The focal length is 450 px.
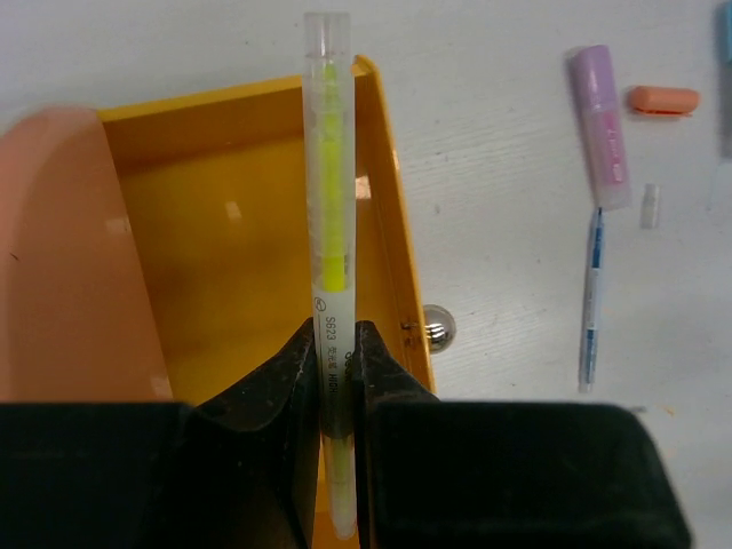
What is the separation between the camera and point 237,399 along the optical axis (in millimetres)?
81

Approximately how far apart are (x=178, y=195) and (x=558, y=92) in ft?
0.915

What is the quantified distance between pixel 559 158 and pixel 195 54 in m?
0.276

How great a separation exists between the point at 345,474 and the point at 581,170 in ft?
1.014

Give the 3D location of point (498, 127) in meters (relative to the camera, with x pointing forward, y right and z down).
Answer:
(0.332, 0.104, -0.112)

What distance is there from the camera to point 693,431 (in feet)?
1.220

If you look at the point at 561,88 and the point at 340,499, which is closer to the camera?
the point at 340,499

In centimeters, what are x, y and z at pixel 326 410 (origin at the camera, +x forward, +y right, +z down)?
(11.8, -0.8, 3.4)

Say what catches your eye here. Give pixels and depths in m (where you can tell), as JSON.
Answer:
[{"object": "yellow pen", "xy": [329, 193], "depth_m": 0.100}, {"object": "bench", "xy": [516, 343], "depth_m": 0.353}, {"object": "orange drawer", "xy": [395, 229]}]

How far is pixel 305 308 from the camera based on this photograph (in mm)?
247

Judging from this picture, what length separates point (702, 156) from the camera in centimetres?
34.4

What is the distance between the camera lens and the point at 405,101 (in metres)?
0.325

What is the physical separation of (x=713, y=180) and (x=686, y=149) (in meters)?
0.033

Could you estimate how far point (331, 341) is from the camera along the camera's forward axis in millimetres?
112

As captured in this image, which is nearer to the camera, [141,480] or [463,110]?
[141,480]

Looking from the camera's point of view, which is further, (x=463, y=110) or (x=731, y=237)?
(x=731, y=237)

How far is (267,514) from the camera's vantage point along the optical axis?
65mm

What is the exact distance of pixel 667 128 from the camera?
1.115 ft
